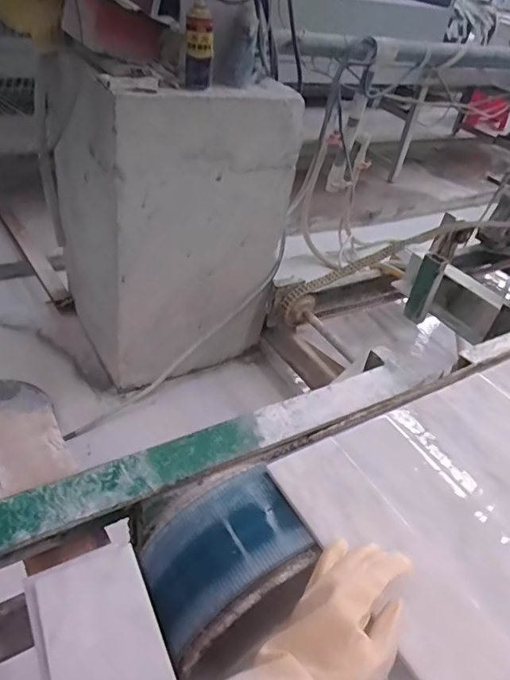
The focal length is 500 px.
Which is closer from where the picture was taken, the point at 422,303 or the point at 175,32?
the point at 175,32

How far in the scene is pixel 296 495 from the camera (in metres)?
0.563

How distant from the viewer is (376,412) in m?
0.697

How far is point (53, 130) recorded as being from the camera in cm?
156.5

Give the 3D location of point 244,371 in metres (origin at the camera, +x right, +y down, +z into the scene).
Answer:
(-0.039, 0.115, 1.822)

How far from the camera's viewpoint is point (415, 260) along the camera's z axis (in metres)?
1.542

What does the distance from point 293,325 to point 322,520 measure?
3.759ft

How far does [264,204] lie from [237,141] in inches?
8.92

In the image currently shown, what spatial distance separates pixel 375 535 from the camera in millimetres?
544

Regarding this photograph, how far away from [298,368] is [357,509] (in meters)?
1.187

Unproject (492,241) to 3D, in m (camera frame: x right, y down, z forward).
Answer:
(1.169, -0.486, 2.454)

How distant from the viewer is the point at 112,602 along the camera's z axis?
51.9 cm

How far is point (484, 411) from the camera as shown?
0.715 metres

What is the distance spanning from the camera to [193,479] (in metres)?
0.618

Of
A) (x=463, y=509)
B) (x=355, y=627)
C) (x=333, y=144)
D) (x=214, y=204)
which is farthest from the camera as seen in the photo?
(x=333, y=144)

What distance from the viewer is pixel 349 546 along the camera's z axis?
0.525m

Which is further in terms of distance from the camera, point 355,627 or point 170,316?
point 170,316

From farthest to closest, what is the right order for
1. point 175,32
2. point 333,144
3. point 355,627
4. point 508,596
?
point 333,144 > point 175,32 > point 508,596 > point 355,627

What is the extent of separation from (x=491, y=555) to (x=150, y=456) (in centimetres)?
40.1

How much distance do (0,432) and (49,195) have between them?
113.1 centimetres

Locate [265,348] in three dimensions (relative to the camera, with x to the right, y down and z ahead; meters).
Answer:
(0.040, 0.031, 1.856)

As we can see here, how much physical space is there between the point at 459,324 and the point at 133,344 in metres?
0.970

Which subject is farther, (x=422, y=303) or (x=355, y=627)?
(x=422, y=303)
